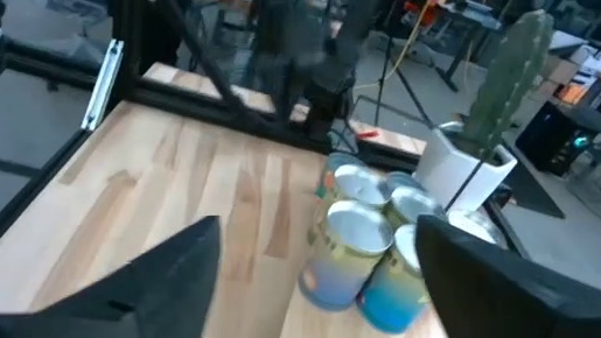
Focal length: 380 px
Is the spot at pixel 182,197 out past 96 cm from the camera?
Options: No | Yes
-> No
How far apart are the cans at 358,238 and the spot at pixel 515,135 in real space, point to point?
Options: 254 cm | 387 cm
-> 387 cm
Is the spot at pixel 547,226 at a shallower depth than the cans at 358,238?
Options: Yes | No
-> No
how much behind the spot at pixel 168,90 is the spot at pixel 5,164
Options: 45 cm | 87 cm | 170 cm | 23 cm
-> 87 cm
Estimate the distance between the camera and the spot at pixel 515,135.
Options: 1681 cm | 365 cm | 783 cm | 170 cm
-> 365 cm
